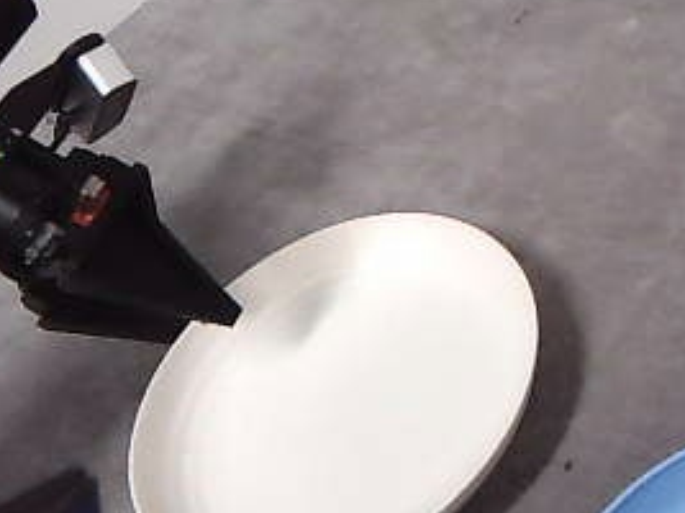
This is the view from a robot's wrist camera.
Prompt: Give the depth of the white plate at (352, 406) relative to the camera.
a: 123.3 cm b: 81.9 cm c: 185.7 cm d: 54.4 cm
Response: d: 54.4 cm

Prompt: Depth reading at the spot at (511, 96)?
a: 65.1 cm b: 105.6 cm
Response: a: 65.1 cm

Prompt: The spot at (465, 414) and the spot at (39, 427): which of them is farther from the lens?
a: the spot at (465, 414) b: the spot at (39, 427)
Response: b: the spot at (39, 427)

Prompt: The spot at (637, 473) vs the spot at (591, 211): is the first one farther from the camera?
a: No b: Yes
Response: a: No

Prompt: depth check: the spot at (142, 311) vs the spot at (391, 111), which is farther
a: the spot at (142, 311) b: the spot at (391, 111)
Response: b: the spot at (391, 111)

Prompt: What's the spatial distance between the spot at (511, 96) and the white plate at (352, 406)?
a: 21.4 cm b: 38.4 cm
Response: a: 21.4 cm

